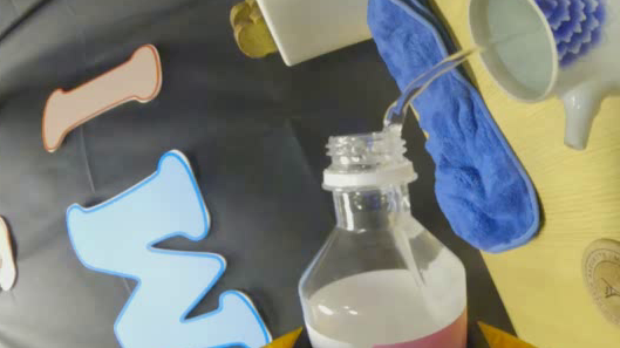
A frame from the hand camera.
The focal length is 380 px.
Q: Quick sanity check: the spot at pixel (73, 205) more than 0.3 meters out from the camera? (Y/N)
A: Y
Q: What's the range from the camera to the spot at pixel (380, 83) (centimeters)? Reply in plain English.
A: In this image, the depth of the spot at pixel (380, 83) is roughly 53.5 centimeters.
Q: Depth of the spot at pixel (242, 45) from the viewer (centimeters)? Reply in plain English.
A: From the viewpoint of this photo, the spot at pixel (242, 45) is 50.6 centimeters away.
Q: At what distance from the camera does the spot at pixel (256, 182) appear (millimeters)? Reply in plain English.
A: The spot at pixel (256, 182) sits 538 millimeters from the camera.
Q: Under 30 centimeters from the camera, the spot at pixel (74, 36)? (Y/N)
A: N
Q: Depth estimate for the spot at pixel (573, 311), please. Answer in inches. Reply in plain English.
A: The spot at pixel (573, 311) lies at roughly 11.3 inches from the camera.
